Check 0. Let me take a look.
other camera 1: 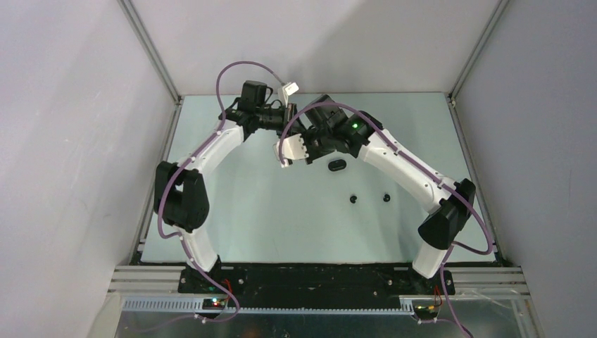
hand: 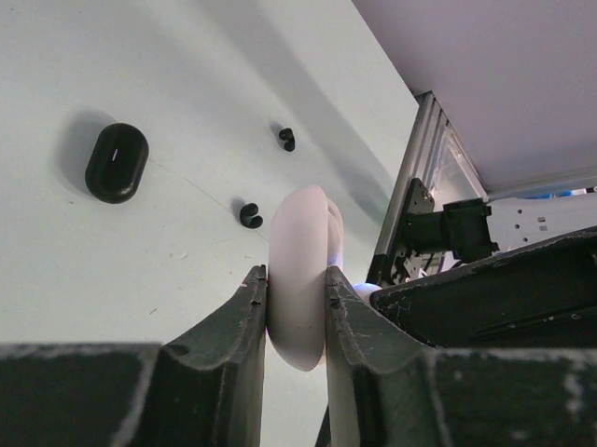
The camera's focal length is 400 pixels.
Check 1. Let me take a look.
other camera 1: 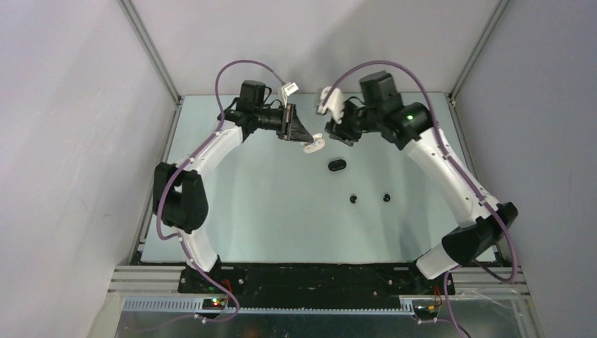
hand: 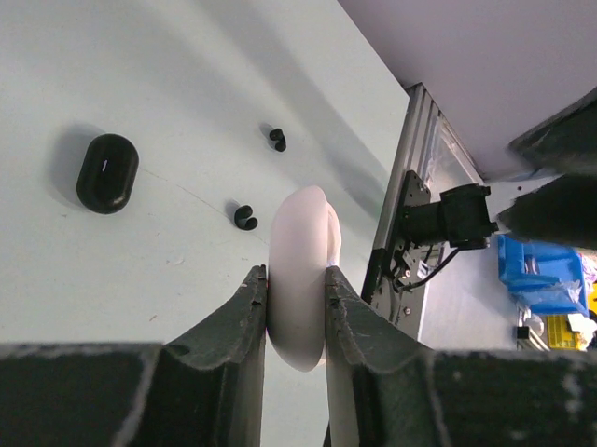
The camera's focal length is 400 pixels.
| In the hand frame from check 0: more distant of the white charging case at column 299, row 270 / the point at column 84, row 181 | the point at column 84, row 181 |
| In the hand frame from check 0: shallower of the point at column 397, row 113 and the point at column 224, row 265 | the point at column 224, row 265 |
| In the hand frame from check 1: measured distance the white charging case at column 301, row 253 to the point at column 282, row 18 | 48.0cm |
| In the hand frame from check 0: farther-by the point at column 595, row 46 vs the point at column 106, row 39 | 26.6cm |
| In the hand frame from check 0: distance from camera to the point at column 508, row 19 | 61.7cm |
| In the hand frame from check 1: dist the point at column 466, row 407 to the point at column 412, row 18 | 75.6cm |
